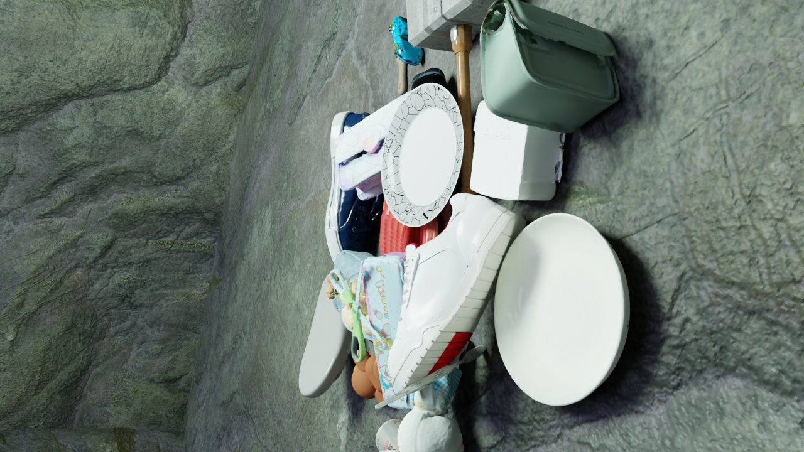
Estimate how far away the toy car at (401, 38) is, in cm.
95.8
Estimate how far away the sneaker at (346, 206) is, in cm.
101.3
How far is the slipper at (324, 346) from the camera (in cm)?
106.9
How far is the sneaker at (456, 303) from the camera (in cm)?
65.9
